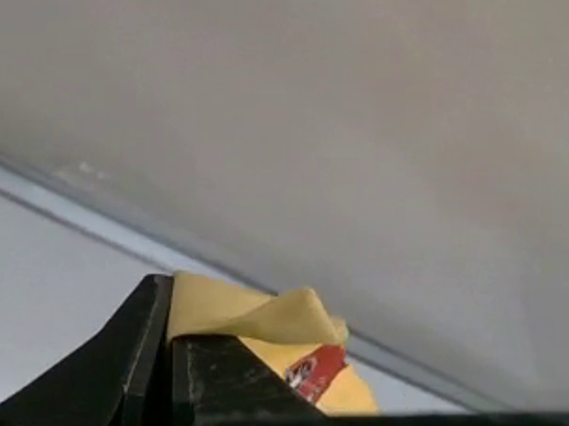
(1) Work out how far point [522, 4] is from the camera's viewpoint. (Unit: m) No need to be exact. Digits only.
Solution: 0.43
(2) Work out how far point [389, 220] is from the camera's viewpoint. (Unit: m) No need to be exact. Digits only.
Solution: 0.62
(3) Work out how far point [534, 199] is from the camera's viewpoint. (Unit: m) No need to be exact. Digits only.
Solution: 0.59
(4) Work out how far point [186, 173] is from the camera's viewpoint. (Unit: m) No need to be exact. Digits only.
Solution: 0.57
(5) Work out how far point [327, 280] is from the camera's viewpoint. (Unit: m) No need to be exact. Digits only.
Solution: 0.72
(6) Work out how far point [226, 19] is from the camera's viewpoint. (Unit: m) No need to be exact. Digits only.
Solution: 0.44
